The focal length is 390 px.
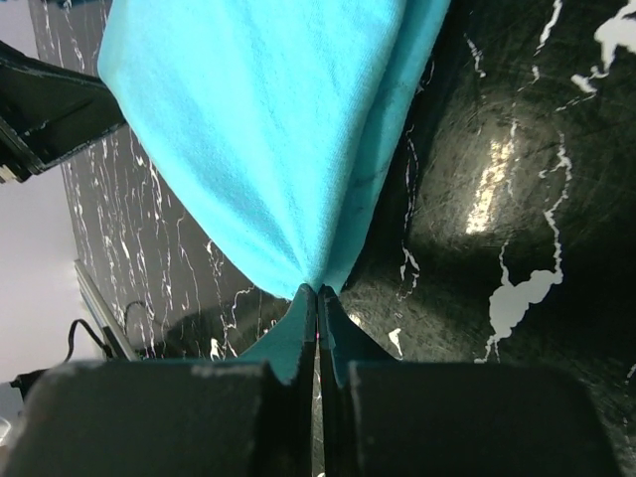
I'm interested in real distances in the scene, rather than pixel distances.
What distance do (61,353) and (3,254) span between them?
278 millimetres

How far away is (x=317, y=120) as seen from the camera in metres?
0.128

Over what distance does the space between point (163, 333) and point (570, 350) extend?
39.2cm

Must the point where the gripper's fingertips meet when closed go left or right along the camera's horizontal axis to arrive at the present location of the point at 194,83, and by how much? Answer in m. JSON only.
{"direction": "left", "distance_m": 0.053}

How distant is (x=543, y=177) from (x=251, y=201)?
0.104 meters

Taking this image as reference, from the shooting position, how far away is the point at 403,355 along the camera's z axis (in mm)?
154

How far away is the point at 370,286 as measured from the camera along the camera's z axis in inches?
6.28

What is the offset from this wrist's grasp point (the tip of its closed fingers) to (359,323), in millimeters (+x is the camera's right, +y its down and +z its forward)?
(18, 16, 20)

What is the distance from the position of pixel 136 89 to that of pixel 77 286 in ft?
2.492

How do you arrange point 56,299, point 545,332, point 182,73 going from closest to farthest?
point 545,332, point 182,73, point 56,299

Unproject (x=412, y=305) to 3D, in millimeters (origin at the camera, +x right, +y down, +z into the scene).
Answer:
(34, 23, 145)

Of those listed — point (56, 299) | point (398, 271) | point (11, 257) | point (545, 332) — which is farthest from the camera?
point (56, 299)

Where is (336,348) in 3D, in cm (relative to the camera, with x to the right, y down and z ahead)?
(0.3, 2.3, 8.6)

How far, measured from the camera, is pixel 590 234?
0.315ft

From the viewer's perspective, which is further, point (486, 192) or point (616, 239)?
point (486, 192)

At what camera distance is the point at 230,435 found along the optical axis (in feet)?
0.100

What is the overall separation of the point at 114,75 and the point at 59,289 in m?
0.734

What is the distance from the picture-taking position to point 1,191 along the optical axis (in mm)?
636

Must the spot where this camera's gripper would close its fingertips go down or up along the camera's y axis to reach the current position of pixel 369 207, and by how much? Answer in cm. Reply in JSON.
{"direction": "up", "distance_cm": 3.2}

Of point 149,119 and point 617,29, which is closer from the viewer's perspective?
point 617,29

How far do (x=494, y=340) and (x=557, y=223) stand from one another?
0.140ft

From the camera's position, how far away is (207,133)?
16.8cm

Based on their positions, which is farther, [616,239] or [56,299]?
[56,299]

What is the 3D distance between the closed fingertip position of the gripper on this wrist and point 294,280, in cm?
1.4

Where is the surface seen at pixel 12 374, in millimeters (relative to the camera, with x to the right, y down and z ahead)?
(-648, 275, 806)

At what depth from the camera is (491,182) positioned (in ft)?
0.367

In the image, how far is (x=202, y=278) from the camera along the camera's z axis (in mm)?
293
